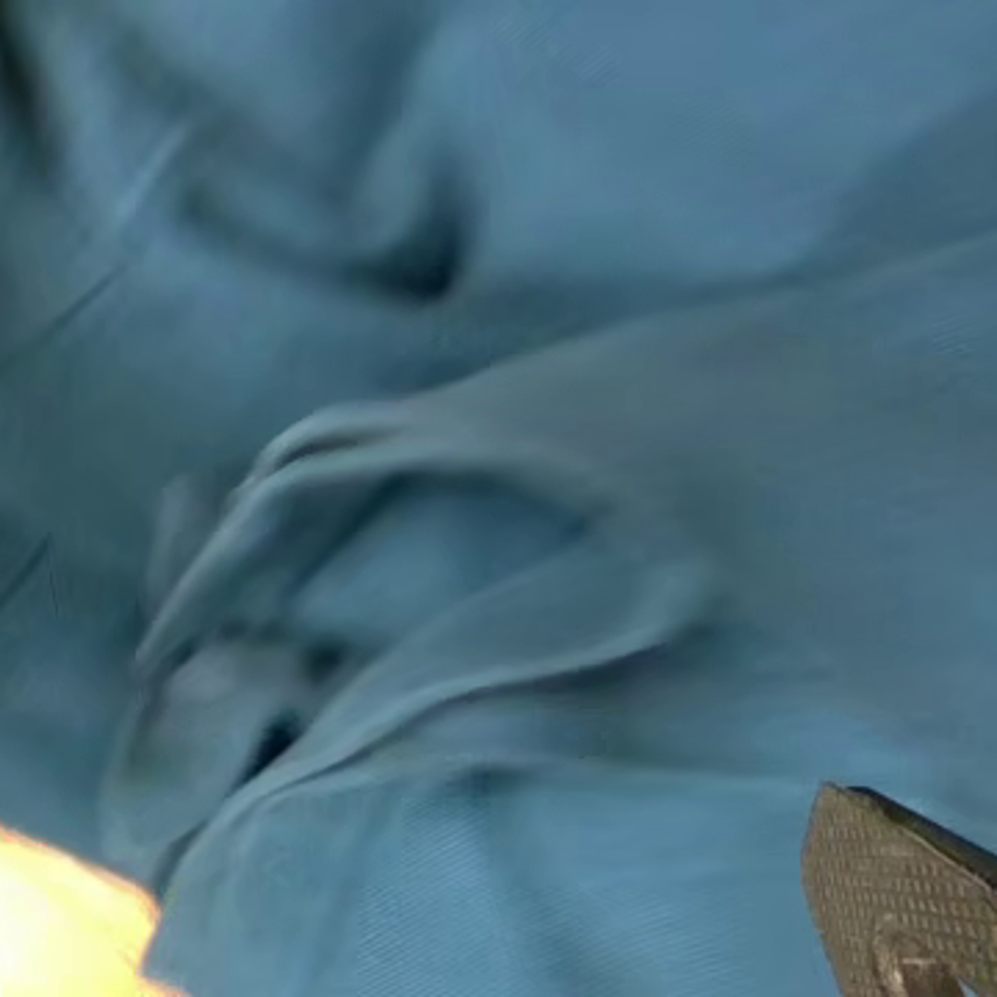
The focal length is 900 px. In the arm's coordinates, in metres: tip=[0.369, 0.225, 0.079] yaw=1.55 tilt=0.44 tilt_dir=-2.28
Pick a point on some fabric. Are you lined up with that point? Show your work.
Fabric: pixel (652, 513)
Going straight down, the gripper lands at: (543, 618)
Offset right in the picture ≈ 0.020 m
Offset up in the picture ≈ 0.021 m
Picture right, in the arm's axes = (cos(yaw), sin(yaw)) = (cos(1.55), sin(1.55)) = (0.021, 1.000)
Picture up, in the arm's axes = (-sin(yaw), cos(yaw)) = (-1.000, 0.021)
Move = offset right × picture right + offset up × picture up = 0.020 × (0.021, 1.000) + 0.021 × (-1.000, 0.021) = (-0.021, 0.020) m
New position = tip + move = (0.369, 0.225) + (-0.021, 0.020) = (0.348, 0.245) m
Length of the move = √((-0.021)² + 0.020²) = 0.029 m
Lined up (within 0.02 m)? 0.029 ≥ 0.02, so no
